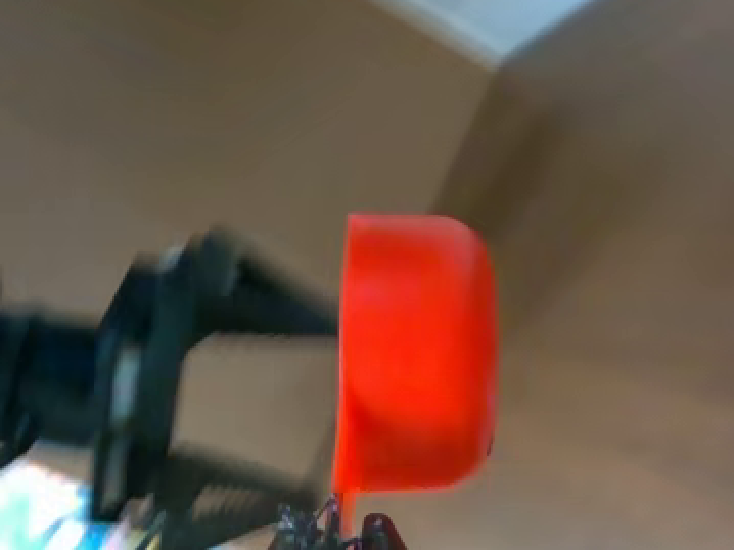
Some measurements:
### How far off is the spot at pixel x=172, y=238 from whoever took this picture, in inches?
35.6

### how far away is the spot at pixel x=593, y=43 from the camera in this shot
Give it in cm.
70.4

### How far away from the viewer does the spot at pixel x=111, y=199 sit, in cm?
88.7

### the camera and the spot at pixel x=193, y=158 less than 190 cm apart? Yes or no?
yes

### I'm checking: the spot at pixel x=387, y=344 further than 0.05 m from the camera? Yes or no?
yes

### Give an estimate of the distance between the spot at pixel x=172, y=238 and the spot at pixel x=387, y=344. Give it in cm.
85.4

